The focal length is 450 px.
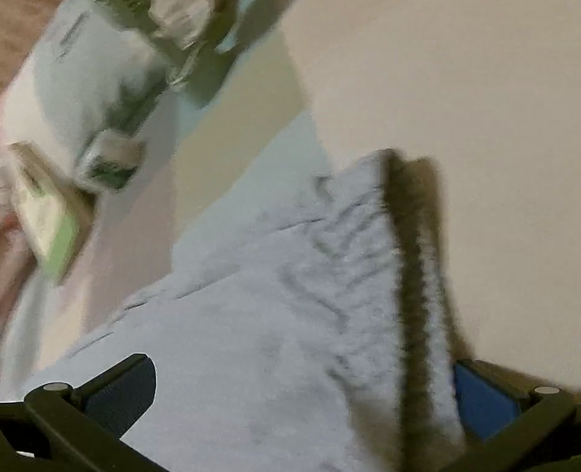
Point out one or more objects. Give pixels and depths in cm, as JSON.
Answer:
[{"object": "waistband", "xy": [415, 276], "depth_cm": 15.6}]

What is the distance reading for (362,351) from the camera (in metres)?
0.151

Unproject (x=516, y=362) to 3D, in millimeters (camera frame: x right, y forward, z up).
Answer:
(66, 118, -37)

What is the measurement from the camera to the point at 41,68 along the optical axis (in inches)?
24.55

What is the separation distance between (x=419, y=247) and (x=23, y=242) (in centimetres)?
107.7

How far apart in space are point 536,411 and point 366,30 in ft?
0.750

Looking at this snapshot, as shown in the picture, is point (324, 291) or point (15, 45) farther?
point (15, 45)

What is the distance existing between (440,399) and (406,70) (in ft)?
0.500

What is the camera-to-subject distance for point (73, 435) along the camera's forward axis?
69mm

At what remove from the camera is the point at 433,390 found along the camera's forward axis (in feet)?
0.407

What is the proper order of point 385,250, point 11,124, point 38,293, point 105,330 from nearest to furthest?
point 385,250
point 105,330
point 11,124
point 38,293

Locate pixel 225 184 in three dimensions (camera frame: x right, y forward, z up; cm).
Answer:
(-4.6, 31.4, 3.6)

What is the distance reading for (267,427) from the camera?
0.576 ft

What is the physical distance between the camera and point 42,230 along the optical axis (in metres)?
0.717

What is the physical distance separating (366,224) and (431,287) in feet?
0.130

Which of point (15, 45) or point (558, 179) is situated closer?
point (558, 179)

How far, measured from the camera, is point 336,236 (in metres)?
0.194

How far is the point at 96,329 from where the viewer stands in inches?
17.42
